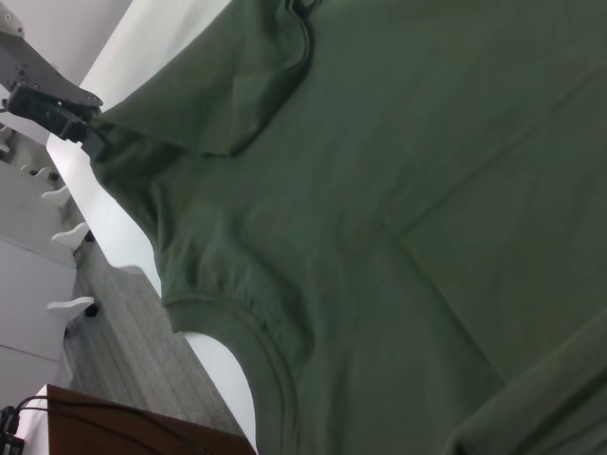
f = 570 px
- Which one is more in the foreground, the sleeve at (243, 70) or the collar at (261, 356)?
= collar
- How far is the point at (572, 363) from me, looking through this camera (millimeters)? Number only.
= 216
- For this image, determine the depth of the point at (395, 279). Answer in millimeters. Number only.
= 290
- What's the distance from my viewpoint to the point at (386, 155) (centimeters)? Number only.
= 33.0
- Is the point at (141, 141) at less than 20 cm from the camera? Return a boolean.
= false
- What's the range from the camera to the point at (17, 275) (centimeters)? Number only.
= 206.8
